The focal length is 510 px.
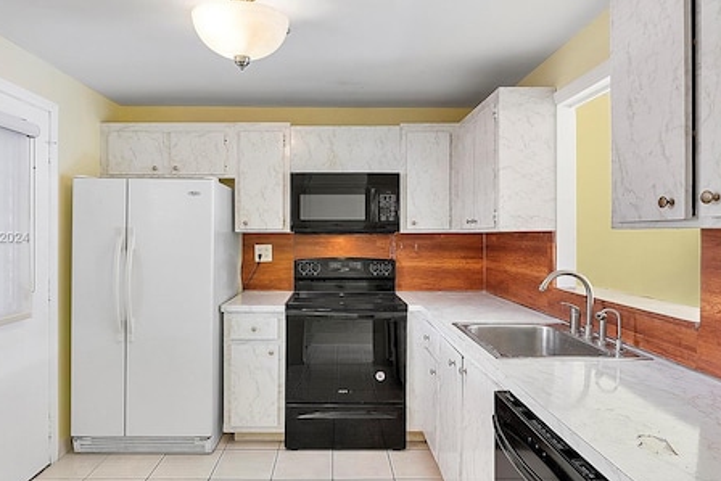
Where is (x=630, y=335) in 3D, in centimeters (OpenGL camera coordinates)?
(105, -37, -205)

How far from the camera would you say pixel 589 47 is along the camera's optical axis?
2.36 metres

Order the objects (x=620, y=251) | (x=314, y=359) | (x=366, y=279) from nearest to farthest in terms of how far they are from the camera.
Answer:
(x=620, y=251), (x=314, y=359), (x=366, y=279)

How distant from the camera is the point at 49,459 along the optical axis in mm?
2825

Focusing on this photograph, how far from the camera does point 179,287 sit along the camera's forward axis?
297cm

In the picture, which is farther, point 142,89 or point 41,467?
point 142,89

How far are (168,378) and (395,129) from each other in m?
2.20

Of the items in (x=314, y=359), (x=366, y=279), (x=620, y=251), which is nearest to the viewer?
(x=620, y=251)

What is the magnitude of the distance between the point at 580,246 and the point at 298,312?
5.40 ft

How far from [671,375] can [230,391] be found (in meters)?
2.40

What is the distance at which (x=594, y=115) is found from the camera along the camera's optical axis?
9.17ft

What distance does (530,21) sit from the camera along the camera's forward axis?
2307 mm

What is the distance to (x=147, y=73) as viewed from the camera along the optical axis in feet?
9.77

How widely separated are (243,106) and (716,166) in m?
3.19

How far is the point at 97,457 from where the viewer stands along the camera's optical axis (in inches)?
117

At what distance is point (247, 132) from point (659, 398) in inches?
114

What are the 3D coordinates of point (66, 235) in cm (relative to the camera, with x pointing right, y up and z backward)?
(-175, 3, -296)

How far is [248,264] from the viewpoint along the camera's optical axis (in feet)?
12.6

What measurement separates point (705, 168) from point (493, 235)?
8.35 ft

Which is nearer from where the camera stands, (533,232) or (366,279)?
(533,232)

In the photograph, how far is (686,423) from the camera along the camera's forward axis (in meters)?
1.24

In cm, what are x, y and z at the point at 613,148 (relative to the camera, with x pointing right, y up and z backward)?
(77, 28, -159)
